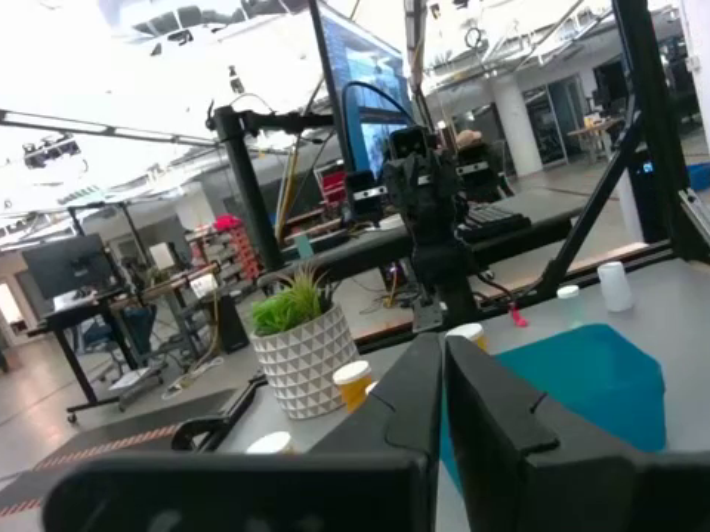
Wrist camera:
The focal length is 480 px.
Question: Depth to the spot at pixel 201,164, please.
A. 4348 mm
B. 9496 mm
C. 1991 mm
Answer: A

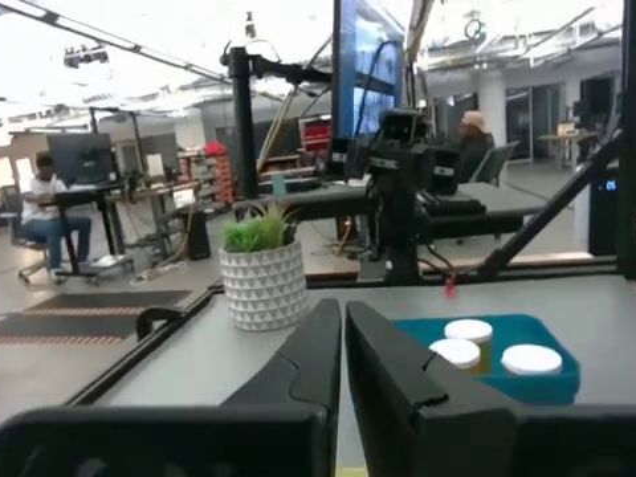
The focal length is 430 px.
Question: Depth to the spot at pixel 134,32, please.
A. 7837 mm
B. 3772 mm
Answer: B

